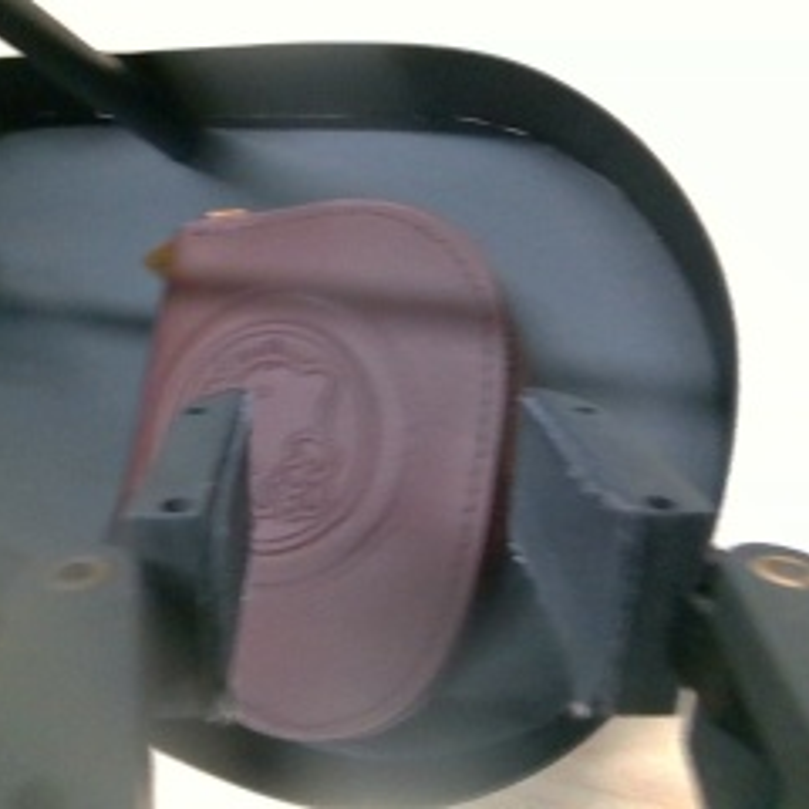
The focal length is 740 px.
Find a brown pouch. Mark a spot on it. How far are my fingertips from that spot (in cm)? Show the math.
Where the fingertips would meet: at (377, 446), depth ≈ 11.2 cm
Brown pouch: at (332, 311), depth ≈ 14.1 cm
Forward = object depth − fingertip depth = 14.1 − 11.2 = 2.9 cm
Right of the fingertips ≈ -0.6 cm
Down from the fingertips ≈ -2.4 cm
Total distance = √(forward² + right² + down²) = √(2.9² + (-0.6)² + (-2.4)²) = 3.8 cm
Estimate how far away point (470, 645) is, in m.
0.15
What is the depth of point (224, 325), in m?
0.16
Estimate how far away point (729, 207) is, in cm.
14.7
